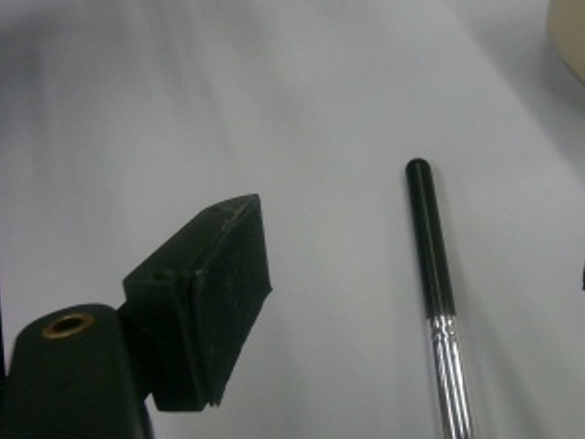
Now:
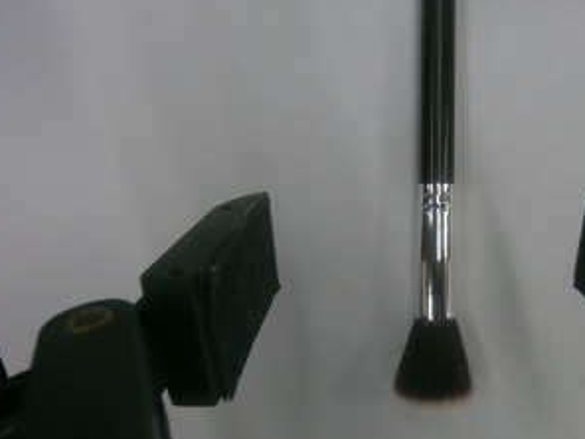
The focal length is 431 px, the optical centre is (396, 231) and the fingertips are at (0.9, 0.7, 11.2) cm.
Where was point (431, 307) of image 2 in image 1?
[454, 433]
